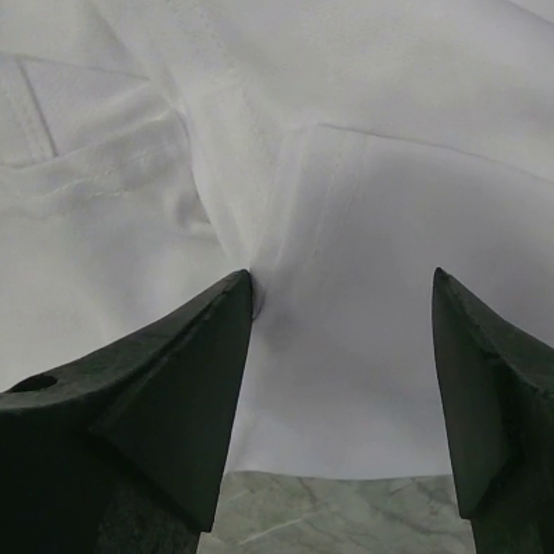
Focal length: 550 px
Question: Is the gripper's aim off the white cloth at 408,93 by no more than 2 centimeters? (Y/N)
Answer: N

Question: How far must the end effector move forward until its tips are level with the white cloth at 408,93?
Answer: Approx. 4.5 centimeters.

